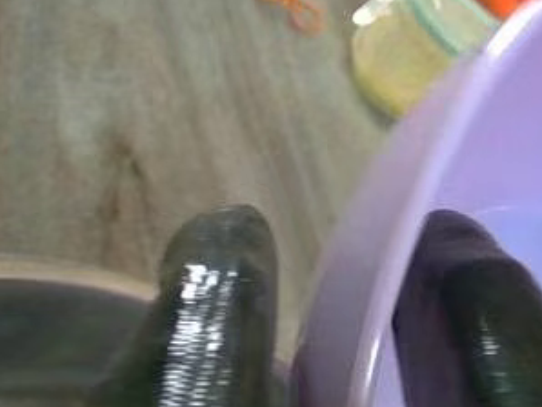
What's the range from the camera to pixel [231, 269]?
Close to 7.7 centimeters.
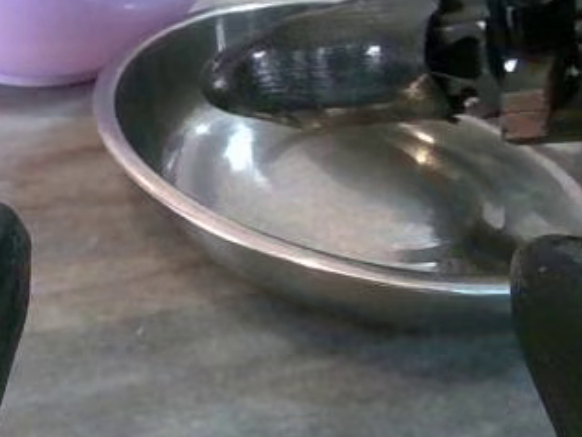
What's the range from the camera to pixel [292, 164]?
Close to 22.5 centimeters.
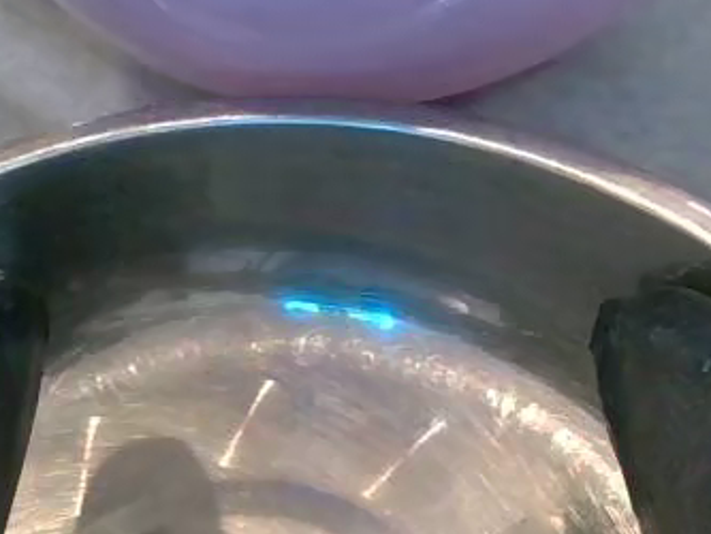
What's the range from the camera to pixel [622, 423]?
Close to 9.3 centimeters.
